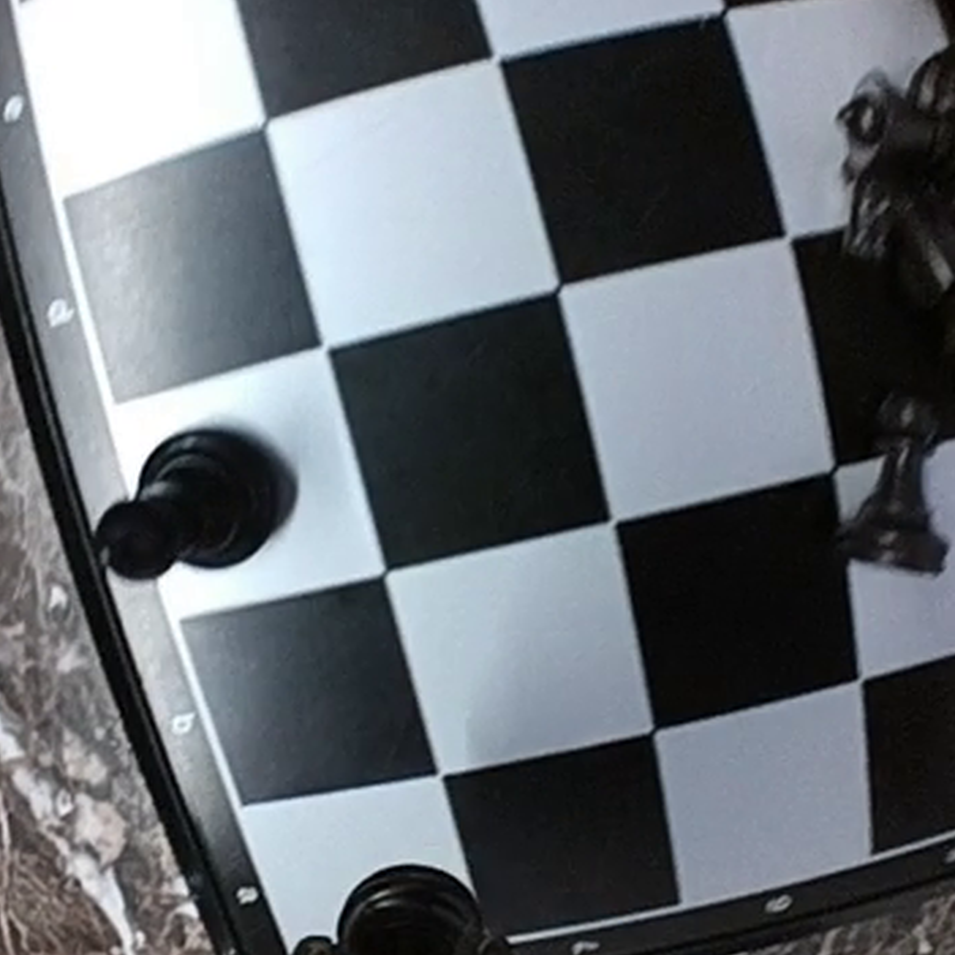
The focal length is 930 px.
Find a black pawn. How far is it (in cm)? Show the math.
Pixel: (208, 507)
Opposite edges: (177, 437), (197, 563)
Size in pixels = √((197 − 177)² + (563 − 437)²) = 128 px
Real size ≈ 1.7 cm
Depth = focal length × real size / size in pixels = 930 × 1.7 / 128 = 12.4 cm
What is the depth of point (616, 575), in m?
0.123
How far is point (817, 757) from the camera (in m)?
0.125
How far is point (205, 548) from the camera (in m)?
0.117
